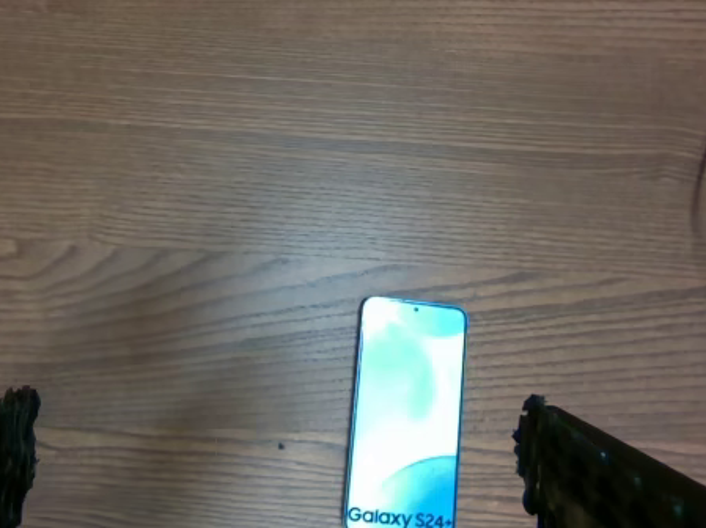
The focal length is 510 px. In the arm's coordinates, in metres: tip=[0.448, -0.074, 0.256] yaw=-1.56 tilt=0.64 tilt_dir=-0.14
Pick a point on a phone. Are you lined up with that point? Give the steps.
Phone: pixel (404, 418)
Going straight down, the gripper lands at: (239, 361)
Error right in the picture ≈ 0.112 m
Error up in the picture ≈ -0.037 m
Picture right, in the arm's axes = (cos(yaw), sin(yaw)) = (cos(-1.56), sin(-1.56)) = (0.011, -1.000)
Picture up, in the arm's axes = (-sin(yaw), cos(yaw)) = (1.000, 0.011)
Move = error right × picture right + error up × picture up = 0.112 × (0.011, -1.000) + (-0.037) × (1.000, 0.011) = (-0.036, -0.112) m
Target = tip + move = (0.448, -0.074) + (-0.036, -0.112) = (0.412, -0.186) m
Length of the move = √((-0.036)² + (-0.112)²) = 0.118 m
Lined up (within 0.02 m)? 0.118 ≥ 0.02, so no
